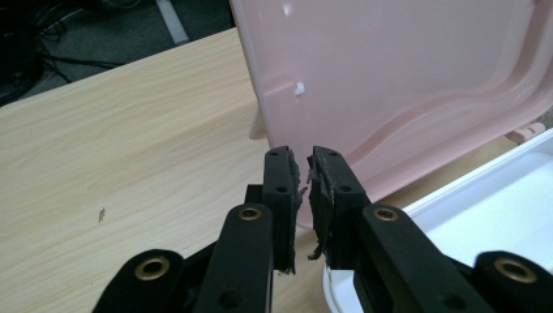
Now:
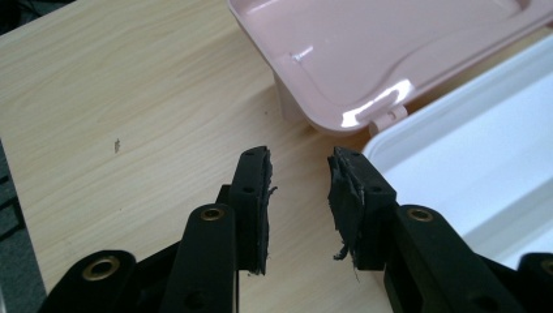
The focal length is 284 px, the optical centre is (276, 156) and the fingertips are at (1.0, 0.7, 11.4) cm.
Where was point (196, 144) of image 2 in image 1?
[179, 219]
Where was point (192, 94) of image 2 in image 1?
[183, 169]
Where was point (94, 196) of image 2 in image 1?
[68, 266]
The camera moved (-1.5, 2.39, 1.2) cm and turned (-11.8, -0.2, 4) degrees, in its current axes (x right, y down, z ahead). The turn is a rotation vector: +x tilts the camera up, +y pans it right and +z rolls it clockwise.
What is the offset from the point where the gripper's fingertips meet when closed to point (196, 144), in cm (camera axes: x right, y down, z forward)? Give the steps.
Match in image 1: (179, 219)
Lens distortion: small
Without the rotation = (179, 219) rotated by (11.8, 0.2, -4) degrees = (185, 166)
Disparity in y = 166 - 144 = 22 px
Pixels from centre = 166 - 156 = 10 px
Depth = (focal length * move down - pixels from centre * move ahead) / disparity = (284 * 2.39 - 10 * 1.2) / 22 = (678.76 - 12) / 22 = 666.76 / 22 = 30.3 cm
Right of the camera = (x - centre x) * depth / focal length = (196 - 276) * 30.3 / 284 = -8.5 cm
Down from the camera = (y - centre y) * depth / focal length = (144 - 156) * 30.3 / 284 = -1.3 cm
Offset = (right, down, depth) - fingertips = (-8.5, -1.3, 30.3) - (1.0, 0.7, 11.4) = (-9.5, -2.0, 18.9) cm
Is that point where the fingertips would close? no
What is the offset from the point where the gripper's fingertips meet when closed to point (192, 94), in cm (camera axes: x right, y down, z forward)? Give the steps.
Match in image 1: (183, 169)
Lens distortion: small
Without the rotation = (183, 169) rotated by (11.8, 0.2, -4) degrees = (182, 117)
Disparity in y = 117 - 94 = 23 px
Pixels from centre = 117 - 156 = -39 px
Depth = (focal length * move down - pixels from centre * move ahead) / disparity = (284 * 2.39 - (-39) * 1.2) / 23 = (678.76 - (-46.8)) / 23 = 725.56 / 23 = 31.5 cm
Right of the camera = (x - centre x) * depth / focal length = (192 - 276) * 31.5 / 284 = -9.3 cm
Down from the camera = (y - centre y) * depth / focal length = (94 - 156) * 31.5 / 284 = -6.9 cm
Offset = (right, down, depth) - fingertips = (-9.3, -6.9, 31.5) - (1.0, 0.7, 11.4) = (-10.3, -7.6, 20.1) cm
Is that point where the fingertips would close? no
